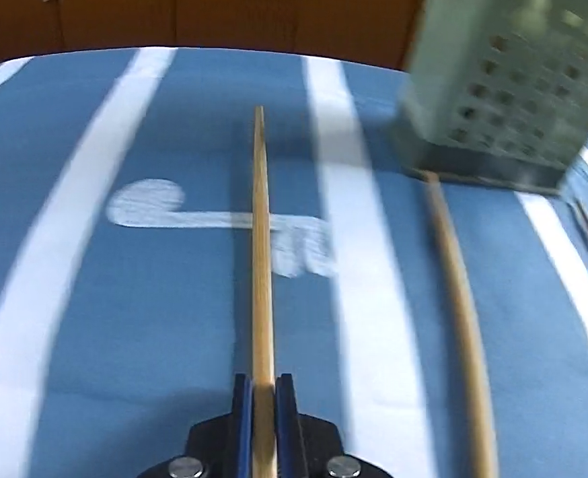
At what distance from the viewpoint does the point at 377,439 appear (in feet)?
0.40

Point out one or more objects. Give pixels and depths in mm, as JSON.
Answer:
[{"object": "green perforated utensil holder", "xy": [527, 77], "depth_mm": 179}, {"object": "long bamboo chopstick", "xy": [262, 252], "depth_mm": 162}]

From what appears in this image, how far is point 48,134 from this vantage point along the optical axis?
8.21 inches

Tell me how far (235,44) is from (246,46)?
0.123ft

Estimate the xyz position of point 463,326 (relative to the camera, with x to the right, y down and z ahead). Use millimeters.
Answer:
(69, 33, 154)

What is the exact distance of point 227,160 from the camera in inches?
8.21

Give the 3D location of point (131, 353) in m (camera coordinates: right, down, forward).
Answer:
(-0.055, 0.038, 0.129)

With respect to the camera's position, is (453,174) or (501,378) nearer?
(501,378)

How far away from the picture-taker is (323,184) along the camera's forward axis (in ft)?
0.68

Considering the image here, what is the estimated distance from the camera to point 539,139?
0.21m

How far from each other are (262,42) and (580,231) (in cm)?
122.7

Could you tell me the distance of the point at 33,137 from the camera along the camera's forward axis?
0.20 meters

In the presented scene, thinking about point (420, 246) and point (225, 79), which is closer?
point (420, 246)

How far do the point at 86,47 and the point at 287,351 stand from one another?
1382 mm

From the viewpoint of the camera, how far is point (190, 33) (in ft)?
3.87

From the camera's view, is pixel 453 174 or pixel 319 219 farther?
pixel 453 174

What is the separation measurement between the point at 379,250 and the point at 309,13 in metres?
1.24

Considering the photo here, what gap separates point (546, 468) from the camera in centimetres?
11.9
